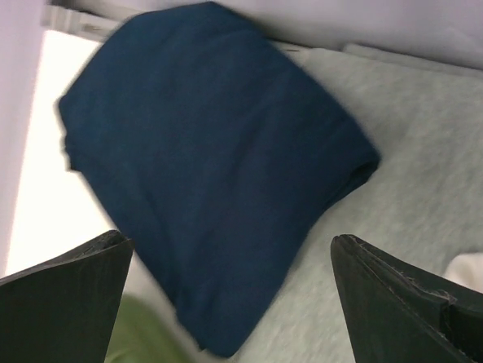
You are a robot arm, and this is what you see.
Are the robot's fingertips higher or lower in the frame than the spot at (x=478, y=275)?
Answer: higher
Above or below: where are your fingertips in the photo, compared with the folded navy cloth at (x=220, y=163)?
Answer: below
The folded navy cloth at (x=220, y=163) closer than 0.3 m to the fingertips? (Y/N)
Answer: Y
